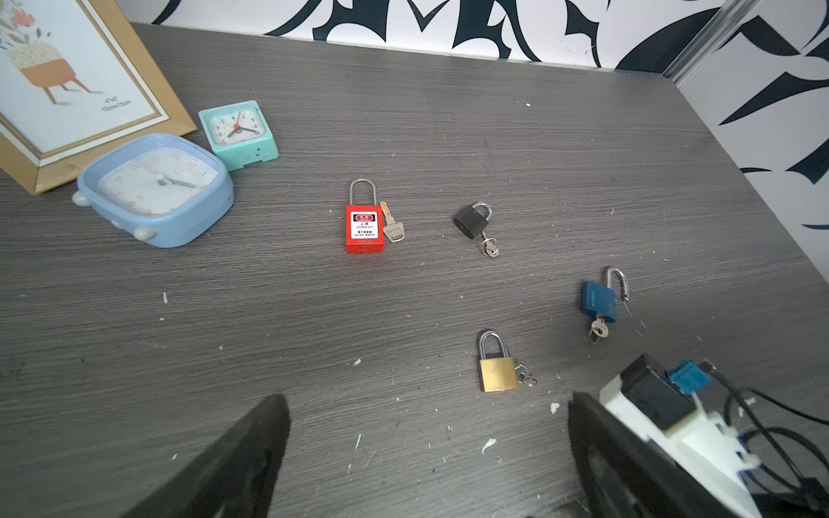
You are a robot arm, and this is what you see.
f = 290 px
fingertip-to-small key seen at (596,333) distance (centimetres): 30
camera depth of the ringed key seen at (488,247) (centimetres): 34
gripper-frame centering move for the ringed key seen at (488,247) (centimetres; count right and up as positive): [8, -7]
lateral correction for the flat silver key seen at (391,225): left
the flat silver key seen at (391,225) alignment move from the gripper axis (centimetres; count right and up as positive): [-3, -4]
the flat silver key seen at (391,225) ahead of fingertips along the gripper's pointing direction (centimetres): 25
